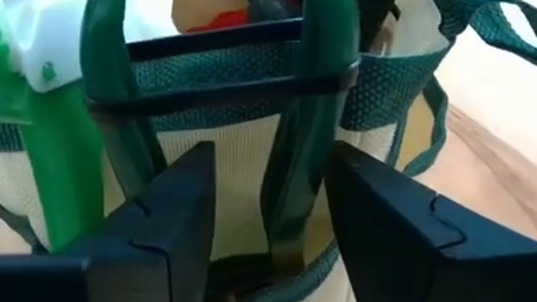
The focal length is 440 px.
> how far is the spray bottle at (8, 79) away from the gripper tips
About 0.063 m.
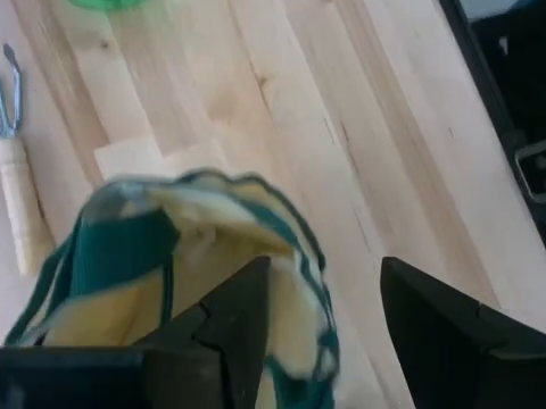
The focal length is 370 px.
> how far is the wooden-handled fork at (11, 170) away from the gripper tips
About 0.246 m.
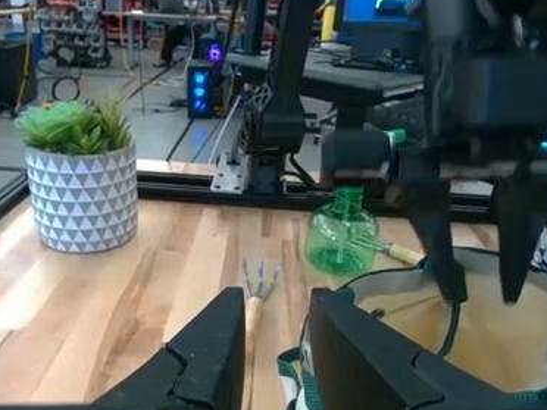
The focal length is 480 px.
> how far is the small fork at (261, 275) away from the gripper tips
About 0.450 m.
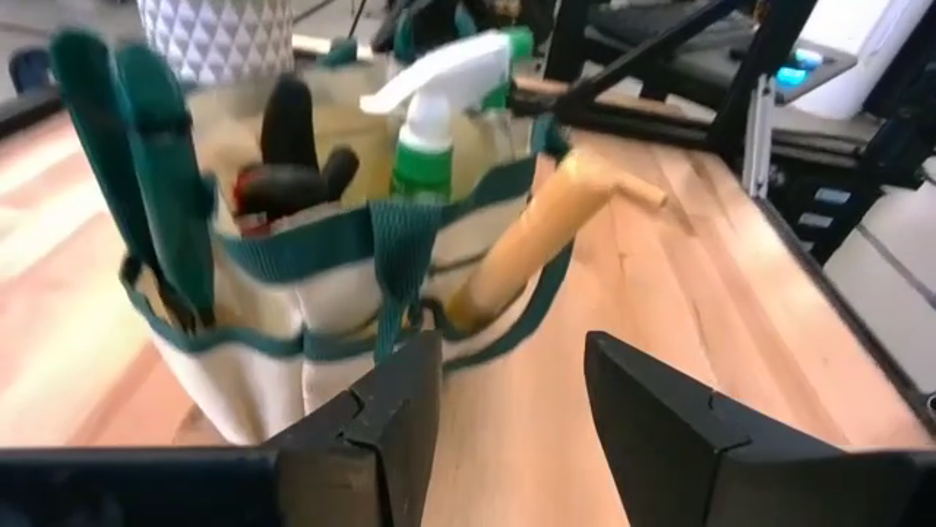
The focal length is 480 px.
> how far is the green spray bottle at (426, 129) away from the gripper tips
About 0.154 m.
